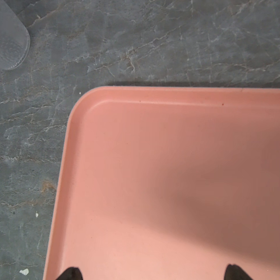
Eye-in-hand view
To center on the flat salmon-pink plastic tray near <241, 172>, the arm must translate right.
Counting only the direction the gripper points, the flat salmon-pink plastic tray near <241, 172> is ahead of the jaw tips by 6.4 centimeters.
